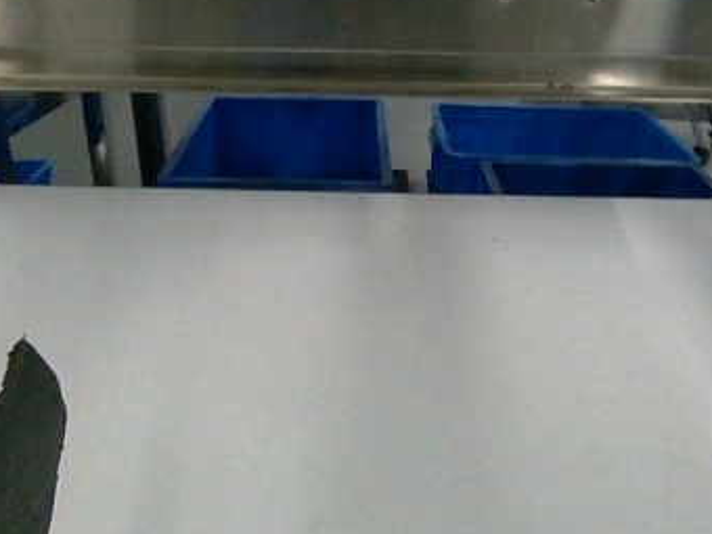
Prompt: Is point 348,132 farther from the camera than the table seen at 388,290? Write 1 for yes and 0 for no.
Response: 1

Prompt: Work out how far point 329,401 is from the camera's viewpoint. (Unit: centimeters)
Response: Roughly 46 centimeters.

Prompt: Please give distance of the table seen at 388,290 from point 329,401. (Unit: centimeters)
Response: The distance is about 10 centimeters.

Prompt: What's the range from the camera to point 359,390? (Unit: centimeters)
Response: It's about 47 centimeters away.

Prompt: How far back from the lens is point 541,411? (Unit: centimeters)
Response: About 46 centimeters from the camera.

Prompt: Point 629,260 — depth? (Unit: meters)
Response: 0.58 meters.

